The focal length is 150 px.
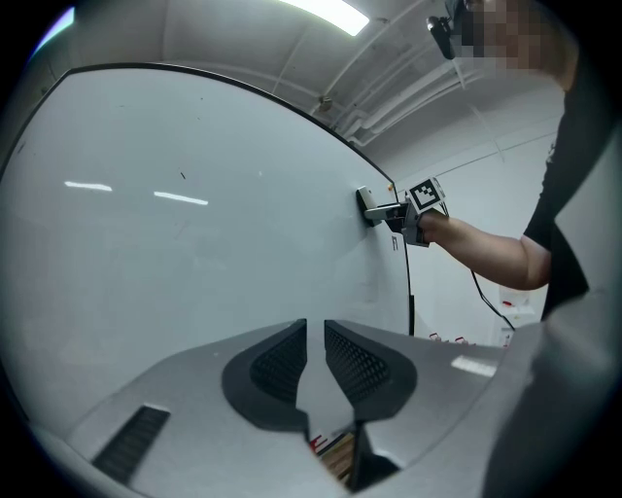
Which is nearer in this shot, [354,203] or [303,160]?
[303,160]

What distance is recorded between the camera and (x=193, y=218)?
0.501ft

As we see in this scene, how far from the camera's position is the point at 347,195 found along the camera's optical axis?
1.217 ft

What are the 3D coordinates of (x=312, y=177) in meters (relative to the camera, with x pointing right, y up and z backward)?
(-0.001, 0.151, -0.296)

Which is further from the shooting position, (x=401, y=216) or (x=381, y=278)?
(x=381, y=278)

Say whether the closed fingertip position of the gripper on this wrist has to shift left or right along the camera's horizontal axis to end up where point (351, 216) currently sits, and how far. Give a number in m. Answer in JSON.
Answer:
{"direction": "right", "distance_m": 0.091}

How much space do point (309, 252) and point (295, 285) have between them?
0.064m

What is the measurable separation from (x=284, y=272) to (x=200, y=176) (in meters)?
0.187

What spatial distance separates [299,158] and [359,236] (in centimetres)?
23.9

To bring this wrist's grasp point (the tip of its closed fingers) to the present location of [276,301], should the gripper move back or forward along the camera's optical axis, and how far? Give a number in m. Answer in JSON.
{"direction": "forward", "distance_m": 0.100}

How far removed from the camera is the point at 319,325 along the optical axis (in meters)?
0.253

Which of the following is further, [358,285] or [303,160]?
[358,285]

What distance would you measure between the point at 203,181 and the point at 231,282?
143mm

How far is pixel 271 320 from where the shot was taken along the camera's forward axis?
200mm

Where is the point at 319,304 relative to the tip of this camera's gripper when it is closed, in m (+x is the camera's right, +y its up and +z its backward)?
(0.004, -0.052, -0.150)

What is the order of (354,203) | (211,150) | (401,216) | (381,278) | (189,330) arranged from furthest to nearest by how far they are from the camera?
(381,278), (354,203), (401,216), (211,150), (189,330)

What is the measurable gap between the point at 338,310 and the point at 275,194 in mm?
257

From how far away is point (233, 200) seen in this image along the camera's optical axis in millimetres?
189

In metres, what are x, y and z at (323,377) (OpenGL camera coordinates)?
(0.020, -0.260, -0.236)

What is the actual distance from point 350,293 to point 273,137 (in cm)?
36.8

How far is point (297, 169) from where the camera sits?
0.897ft

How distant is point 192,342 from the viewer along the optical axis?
0.129m

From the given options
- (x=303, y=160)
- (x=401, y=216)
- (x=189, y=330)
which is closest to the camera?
(x=189, y=330)

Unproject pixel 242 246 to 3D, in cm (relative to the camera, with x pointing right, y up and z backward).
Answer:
(-9.7, 0.2, -19.0)

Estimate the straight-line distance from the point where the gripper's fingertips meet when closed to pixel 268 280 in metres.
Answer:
0.122

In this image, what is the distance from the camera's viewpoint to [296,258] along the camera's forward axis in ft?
0.804

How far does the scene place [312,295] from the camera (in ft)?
0.835
